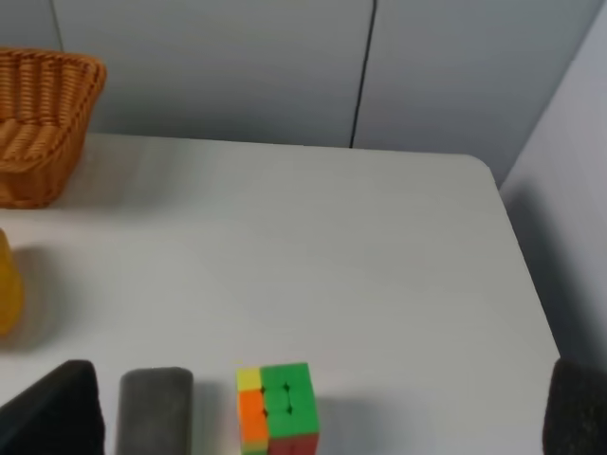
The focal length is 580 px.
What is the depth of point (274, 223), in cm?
57.5
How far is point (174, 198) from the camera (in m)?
0.581
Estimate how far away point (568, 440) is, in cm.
12.0
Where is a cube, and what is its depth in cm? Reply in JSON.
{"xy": [276, 408], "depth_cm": 37.2}
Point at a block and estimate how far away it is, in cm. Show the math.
Pixel: (155, 408)
Opposite edges: (119, 410), (192, 410)
Size in pixels = 192 - 119 = 73 px
Real size ≈ 5.0 cm
Depth = focal length × real size / size in pixels = 580 × 5.0 / 73 = 39.7 cm
